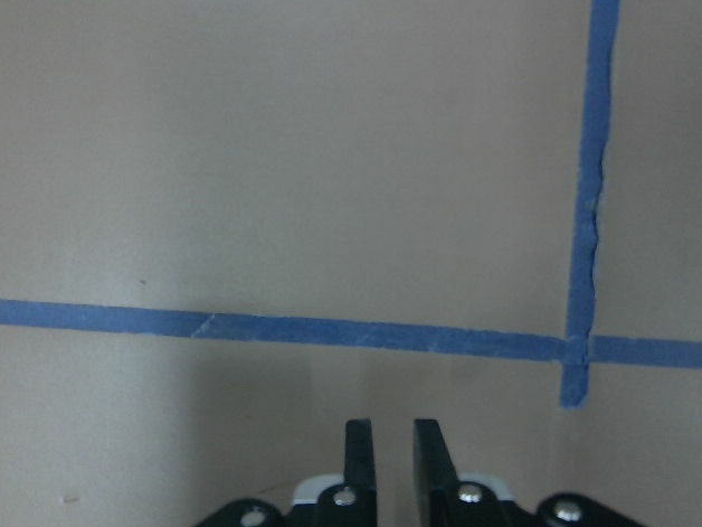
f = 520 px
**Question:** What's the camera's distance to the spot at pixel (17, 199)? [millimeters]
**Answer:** 201 millimeters

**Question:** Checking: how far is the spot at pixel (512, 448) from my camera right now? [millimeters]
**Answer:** 194 millimeters

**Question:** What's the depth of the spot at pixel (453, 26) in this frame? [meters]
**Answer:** 0.187 meters

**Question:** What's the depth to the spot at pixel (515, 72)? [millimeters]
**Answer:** 187 millimeters

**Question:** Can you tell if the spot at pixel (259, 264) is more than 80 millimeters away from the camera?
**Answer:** yes

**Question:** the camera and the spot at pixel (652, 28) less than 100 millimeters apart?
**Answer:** no

